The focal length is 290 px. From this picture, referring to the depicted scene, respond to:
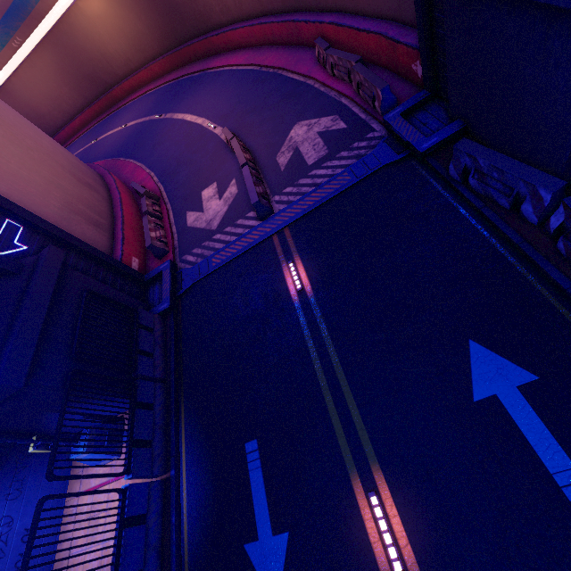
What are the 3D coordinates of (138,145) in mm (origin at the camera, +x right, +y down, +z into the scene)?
(-11807, -11233, 22969)

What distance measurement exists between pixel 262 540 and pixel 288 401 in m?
2.80

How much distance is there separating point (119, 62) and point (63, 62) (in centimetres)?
709

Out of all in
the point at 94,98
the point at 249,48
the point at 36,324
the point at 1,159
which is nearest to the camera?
the point at 36,324

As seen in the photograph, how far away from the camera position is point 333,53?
1205 centimetres

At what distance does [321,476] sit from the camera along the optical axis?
19.9ft

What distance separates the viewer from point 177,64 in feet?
89.0

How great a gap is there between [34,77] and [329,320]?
47.2m

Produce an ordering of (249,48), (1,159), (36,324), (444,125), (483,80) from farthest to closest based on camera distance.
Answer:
(249,48) > (1,159) > (444,125) > (36,324) > (483,80)

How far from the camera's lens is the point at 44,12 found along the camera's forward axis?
2717cm

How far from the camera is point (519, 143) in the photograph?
6.36 m

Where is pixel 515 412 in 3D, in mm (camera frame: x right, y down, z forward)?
(4061, 2247, 5047)

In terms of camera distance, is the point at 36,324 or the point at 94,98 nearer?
the point at 36,324

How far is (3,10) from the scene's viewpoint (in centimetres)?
2628

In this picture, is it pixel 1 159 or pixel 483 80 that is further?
pixel 1 159

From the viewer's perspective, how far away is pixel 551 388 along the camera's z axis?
496 centimetres

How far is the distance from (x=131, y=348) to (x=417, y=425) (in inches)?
354

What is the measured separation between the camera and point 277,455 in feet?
22.0

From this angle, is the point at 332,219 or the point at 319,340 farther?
the point at 332,219

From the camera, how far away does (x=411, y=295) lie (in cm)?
687

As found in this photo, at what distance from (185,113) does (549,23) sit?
71.8 feet

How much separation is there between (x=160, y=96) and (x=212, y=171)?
728 inches

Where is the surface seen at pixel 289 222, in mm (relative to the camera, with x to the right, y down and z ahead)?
(141, -2212, 10039)
